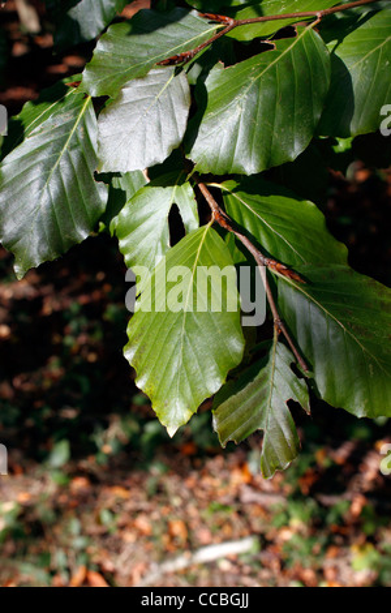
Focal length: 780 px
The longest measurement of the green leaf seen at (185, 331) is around 7.5 centimetres.
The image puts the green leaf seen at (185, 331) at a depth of 27.6 centimetres.
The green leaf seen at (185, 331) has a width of 4.0 centimetres.
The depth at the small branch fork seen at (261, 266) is 28.2 centimetres.
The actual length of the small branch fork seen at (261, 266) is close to 8.2 centimetres.
